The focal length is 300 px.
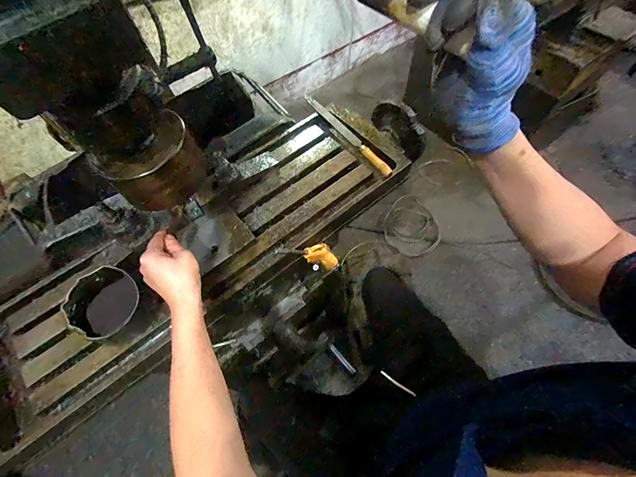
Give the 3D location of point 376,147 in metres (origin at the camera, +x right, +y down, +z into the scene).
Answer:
(0.120, -0.187, 0.628)

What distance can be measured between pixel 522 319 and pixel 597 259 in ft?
3.91

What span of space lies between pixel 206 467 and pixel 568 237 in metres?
0.42

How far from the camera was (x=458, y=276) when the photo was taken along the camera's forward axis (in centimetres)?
146.8

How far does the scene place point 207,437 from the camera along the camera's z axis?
0.978 ft

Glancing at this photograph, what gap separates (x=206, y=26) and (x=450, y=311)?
1771 mm

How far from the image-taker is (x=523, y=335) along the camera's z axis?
127.3 cm

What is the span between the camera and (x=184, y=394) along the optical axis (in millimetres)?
322

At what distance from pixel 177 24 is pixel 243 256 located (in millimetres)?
1325

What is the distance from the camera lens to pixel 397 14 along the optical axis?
0.805 ft

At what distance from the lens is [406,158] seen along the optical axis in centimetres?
59.9

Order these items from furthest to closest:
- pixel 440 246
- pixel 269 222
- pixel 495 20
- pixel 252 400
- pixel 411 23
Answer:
pixel 440 246 > pixel 252 400 > pixel 269 222 > pixel 411 23 > pixel 495 20

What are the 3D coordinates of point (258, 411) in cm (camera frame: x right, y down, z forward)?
(-11.9, 34.6, 60.6)

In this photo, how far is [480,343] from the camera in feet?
4.28

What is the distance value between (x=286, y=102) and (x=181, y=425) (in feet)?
6.56

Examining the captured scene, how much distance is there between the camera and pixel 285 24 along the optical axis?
5.165 ft

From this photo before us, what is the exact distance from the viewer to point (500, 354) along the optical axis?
1264 mm

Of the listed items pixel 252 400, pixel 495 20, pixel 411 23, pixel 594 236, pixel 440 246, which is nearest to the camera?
pixel 495 20

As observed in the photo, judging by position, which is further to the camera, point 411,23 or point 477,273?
point 477,273

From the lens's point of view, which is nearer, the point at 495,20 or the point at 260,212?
the point at 495,20

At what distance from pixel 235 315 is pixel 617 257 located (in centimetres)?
58.0

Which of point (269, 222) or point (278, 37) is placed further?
point (278, 37)

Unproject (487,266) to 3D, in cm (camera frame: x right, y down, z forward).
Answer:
(79.6, 13.4, 142.5)
